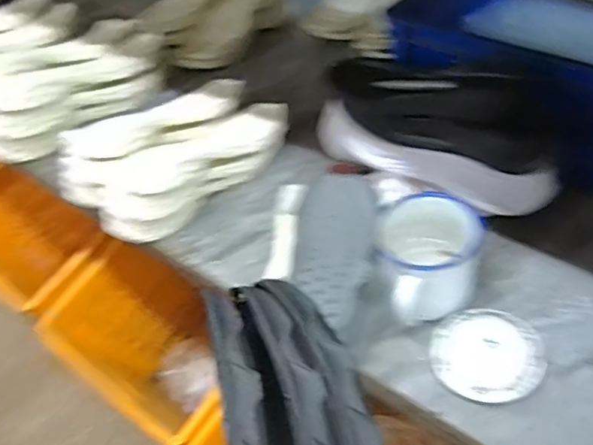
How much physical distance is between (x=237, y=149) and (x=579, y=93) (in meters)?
0.421

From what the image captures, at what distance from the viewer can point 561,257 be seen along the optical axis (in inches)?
23.86

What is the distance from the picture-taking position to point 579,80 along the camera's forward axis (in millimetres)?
544

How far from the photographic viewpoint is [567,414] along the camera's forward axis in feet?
1.535

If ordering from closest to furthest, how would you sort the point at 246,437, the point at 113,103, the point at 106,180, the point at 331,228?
the point at 246,437
the point at 331,228
the point at 106,180
the point at 113,103

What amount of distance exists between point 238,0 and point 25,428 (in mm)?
1319

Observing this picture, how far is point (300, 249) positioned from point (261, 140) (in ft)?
0.677

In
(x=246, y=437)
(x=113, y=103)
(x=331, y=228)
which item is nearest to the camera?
(x=246, y=437)

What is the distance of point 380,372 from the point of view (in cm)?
54.4

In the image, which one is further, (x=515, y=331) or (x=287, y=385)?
(x=515, y=331)

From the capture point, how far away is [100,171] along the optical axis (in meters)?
0.767

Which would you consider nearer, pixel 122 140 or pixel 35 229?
pixel 122 140

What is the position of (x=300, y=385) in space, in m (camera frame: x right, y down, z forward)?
(0.003, 0.085, 0.288)

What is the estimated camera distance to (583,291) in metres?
0.568

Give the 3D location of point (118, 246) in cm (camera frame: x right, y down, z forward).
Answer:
(-39.4, 5.6, 136.0)

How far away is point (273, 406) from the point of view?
0.283m

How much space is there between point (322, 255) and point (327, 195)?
12.3cm

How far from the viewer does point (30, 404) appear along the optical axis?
1.736 metres

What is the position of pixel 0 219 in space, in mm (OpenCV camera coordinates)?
(-813, -5, 1748)

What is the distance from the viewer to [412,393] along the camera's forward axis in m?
0.524

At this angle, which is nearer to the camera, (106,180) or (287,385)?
(287,385)

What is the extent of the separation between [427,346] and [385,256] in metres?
0.103

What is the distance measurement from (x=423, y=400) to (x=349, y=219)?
245 mm
